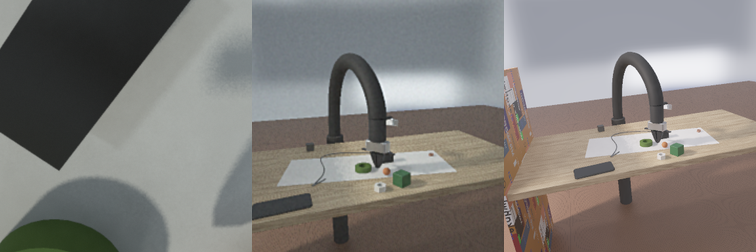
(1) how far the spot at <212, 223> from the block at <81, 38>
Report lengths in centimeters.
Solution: 10.1
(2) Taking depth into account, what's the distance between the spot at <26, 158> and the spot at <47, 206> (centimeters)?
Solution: 2.3
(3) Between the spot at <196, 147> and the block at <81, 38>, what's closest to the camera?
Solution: block at <81, 38>
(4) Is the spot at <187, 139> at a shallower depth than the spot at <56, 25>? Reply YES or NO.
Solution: NO
